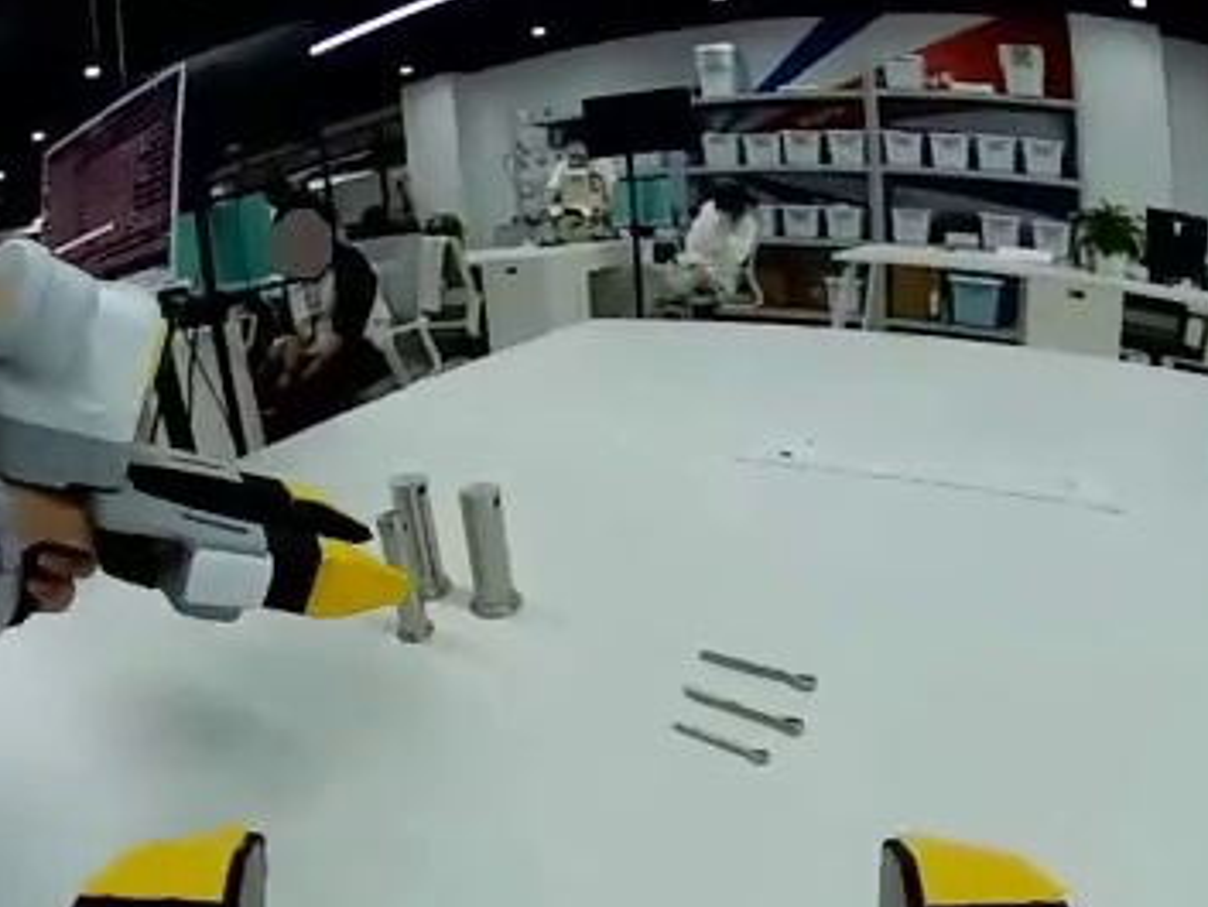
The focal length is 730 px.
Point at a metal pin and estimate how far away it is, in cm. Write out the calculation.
Position in the image: (477, 501)
Opposite edges: (484, 483), (497, 616)
Span in the image = √((497 − 484)² + (616 − 483)²) = 134 px
Real span ≈ 6.7 cm
Depth = focal length × real span ÷ span in the image = 730 × 6.7 ÷ 134 = 36.5 cm
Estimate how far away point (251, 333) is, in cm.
243.8
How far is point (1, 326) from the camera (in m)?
0.165
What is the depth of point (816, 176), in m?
4.466
